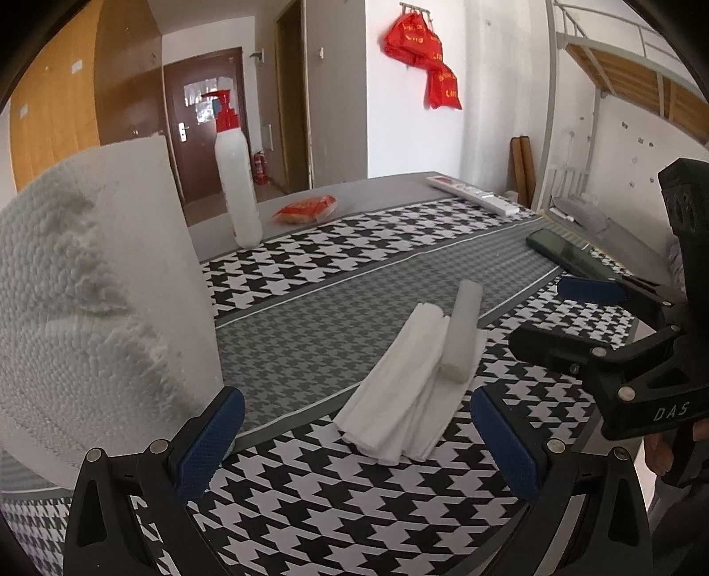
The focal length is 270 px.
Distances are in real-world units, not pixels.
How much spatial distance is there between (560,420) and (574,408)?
19 mm

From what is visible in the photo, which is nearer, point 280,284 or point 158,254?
point 158,254

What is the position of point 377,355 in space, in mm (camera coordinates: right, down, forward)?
(15, 32, 188)

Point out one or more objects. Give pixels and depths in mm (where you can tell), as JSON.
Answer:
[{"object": "large white foam block", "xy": [102, 288]}, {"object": "white foam roll", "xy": [461, 332], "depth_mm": 184}, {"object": "folded white cloth", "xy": [398, 403], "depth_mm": 145}, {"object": "houndstooth tablecloth", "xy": [310, 500], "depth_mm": 114}]

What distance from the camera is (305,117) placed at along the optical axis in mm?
1639

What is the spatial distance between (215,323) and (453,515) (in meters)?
0.23

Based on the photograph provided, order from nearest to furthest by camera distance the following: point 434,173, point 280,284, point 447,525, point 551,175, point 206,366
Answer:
point 447,525 < point 206,366 < point 280,284 < point 434,173 < point 551,175

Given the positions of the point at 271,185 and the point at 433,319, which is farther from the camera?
the point at 271,185

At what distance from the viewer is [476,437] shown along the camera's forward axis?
13.7cm

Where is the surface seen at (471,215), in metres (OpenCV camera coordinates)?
(0.177, -0.145, 0.379)

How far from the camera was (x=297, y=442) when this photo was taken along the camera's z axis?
0.459 feet

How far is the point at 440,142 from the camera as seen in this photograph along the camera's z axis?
1.36 m

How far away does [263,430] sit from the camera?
0.14m

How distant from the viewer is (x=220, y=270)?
0.911ft

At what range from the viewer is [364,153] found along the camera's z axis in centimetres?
124.2

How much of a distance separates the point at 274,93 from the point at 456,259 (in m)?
2.89

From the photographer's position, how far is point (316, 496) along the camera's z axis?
0.381 ft

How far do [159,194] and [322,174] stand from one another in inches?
74.43
